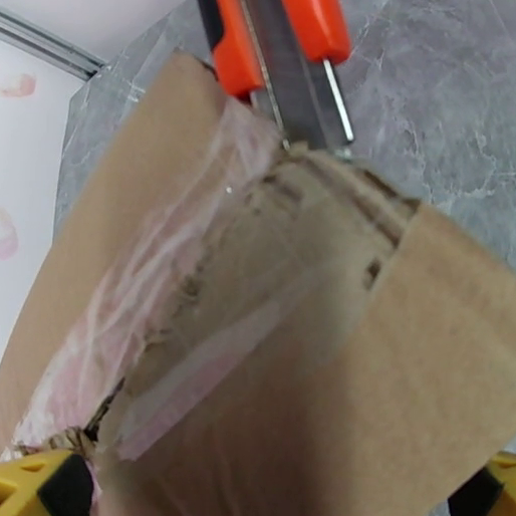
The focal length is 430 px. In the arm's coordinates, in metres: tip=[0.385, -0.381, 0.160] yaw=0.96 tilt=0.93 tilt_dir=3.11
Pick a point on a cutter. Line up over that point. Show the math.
Cutter: pixel (282, 36)
Spot straight below the gripper: (433, 416)
Error right in the image ≈ 0.022 m (measured in the arm's xy plane; from this camera angle, the point appears left of the landing spot)
Error up in the image ≈ 0.091 m
Image right, in the arm's axes = (cos(yaw), sin(yaw)) = (cos(0.96), sin(0.96)) = (0.574, 0.819)
Image up, in the arm's axes = (-sin(yaw), cos(yaw)) = (-0.819, 0.574)
Move = error right · image right + error up · image up = 0.022 · (0.574, 0.819) + 0.091 · (-0.819, 0.574) = (-0.062, 0.070) m
Goal = tip + move = (0.385, -0.381) + (-0.062, 0.070) = (0.323, -0.311) m
Distance to move = √((-0.062)² + 0.070²) = 0.094 m
Lined up before moving (within 0.02 m)? 0.094 ≥ 0.02, so no
